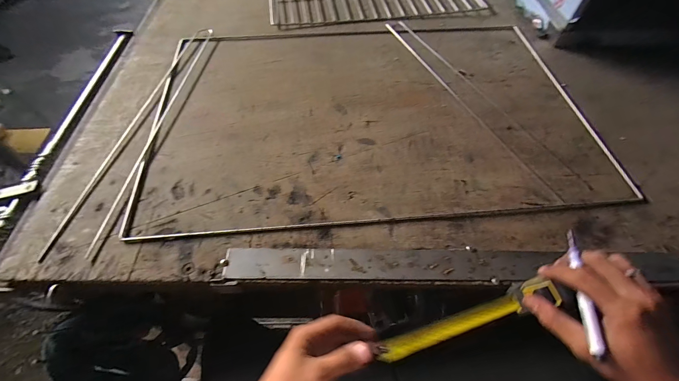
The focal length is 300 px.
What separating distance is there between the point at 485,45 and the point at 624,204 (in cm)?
49.9

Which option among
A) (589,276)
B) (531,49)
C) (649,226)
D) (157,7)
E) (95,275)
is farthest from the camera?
(157,7)

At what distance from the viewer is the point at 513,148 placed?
589 mm

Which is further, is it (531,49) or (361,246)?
(531,49)

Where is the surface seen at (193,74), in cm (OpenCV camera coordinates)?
(-33.9, -27.0, 70.0)

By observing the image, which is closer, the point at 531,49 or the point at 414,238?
the point at 414,238

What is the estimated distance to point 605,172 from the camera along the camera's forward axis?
55.4cm

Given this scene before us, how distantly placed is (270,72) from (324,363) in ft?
1.993

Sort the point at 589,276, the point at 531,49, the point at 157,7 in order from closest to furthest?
the point at 589,276 → the point at 531,49 → the point at 157,7

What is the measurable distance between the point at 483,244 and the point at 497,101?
35.6 centimetres

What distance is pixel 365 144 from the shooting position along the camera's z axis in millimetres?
588

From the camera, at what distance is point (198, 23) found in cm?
83.2

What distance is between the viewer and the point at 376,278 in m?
0.448

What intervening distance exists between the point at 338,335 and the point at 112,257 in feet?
1.244

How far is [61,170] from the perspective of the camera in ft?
1.860

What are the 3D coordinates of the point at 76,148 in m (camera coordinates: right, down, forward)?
(-0.514, -0.082, 0.587)

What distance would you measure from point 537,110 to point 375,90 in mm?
356

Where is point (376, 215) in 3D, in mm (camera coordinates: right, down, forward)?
(62, 42, 504)

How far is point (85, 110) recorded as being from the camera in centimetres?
65.9

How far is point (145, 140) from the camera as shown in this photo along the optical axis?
594 mm

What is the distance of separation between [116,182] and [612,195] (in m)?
0.881

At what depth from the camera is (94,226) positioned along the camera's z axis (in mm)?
498

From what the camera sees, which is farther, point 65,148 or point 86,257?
point 65,148
